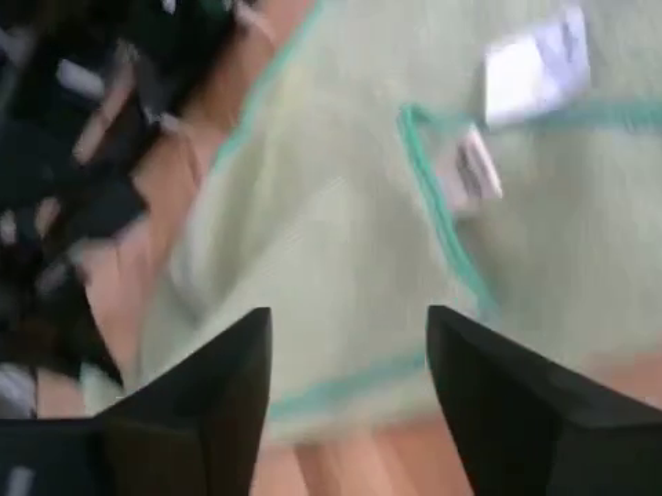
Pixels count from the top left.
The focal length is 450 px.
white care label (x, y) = (534, 65)
